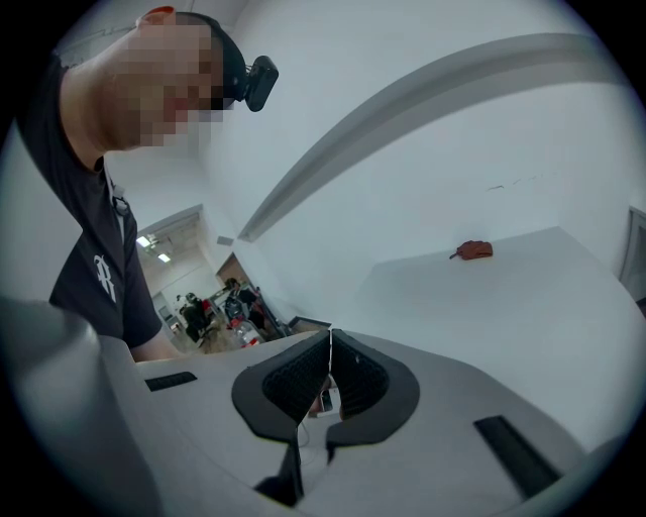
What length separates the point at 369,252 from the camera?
850 mm

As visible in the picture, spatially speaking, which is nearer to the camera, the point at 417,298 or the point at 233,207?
the point at 417,298

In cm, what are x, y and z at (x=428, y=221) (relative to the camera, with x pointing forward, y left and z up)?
(58.8, -44.8, 14.7)

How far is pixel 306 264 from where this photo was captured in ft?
4.138

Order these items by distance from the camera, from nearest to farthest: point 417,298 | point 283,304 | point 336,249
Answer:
point 417,298, point 336,249, point 283,304

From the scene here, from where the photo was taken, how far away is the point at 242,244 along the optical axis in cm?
154.6

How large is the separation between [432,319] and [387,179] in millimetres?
572

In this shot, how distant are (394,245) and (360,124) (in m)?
0.585

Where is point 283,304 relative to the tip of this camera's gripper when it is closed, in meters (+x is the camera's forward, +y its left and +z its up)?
(1.813, 0.560, -0.598)

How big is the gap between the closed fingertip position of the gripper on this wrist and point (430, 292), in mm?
548

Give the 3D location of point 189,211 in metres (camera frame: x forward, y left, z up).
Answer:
(1.275, 1.463, 0.467)

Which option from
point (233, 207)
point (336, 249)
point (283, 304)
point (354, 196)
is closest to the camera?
point (354, 196)

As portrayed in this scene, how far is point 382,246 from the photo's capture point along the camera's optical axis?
0.787 metres

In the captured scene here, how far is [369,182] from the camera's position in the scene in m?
0.650

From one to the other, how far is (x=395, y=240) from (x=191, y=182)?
204.1 cm

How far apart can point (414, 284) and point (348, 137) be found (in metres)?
0.698

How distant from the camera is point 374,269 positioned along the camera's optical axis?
2.799 ft

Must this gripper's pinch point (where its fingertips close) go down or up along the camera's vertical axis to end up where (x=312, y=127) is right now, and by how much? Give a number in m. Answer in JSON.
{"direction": "up", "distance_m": 0.564}

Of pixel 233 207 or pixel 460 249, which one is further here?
pixel 233 207

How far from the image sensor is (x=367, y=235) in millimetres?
802

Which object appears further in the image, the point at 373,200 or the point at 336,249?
the point at 336,249

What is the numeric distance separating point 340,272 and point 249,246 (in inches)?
43.35

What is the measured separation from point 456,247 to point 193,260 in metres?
4.650

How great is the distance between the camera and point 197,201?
129.5cm

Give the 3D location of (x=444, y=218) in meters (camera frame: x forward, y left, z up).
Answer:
(0.539, -0.499, 0.154)

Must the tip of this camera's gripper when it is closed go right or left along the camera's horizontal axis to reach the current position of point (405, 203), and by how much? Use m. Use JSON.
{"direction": "right", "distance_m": 0.355}

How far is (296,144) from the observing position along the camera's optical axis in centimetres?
58.8
